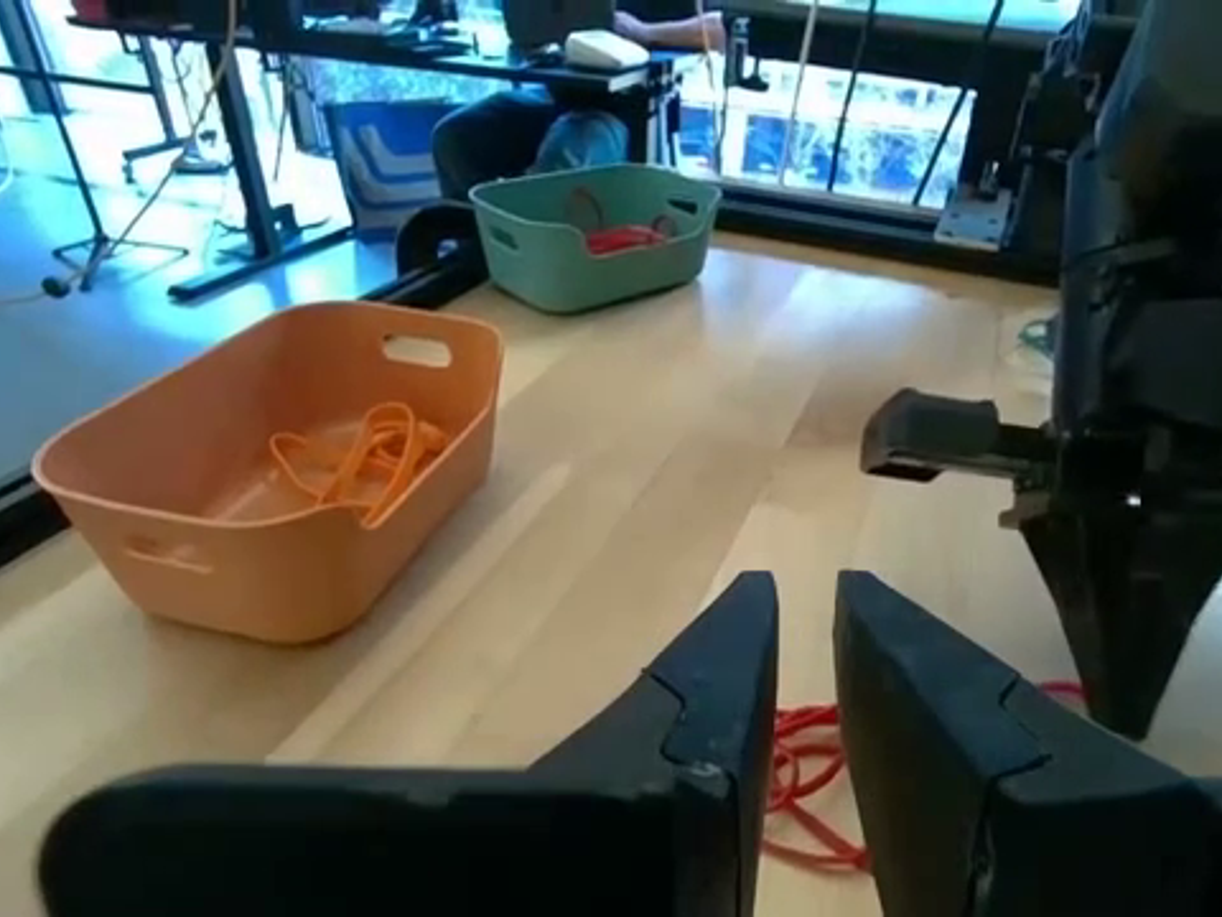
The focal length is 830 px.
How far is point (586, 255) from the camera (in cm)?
48.8
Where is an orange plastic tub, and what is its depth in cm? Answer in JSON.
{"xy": [235, 559], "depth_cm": 23.7}
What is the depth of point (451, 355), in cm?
35.6
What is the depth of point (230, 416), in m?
0.32
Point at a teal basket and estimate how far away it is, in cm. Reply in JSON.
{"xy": [540, 263], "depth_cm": 49.2}
